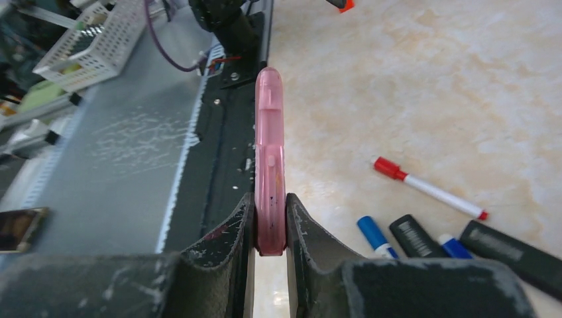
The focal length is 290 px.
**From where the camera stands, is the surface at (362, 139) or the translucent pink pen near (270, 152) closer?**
the translucent pink pen near (270, 152)

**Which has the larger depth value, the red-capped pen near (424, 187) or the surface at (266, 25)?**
the surface at (266, 25)

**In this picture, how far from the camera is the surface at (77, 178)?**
about 52.1 centimeters

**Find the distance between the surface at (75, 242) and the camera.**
about 42.7 centimeters

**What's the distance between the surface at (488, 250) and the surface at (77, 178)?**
about 61.4 centimeters

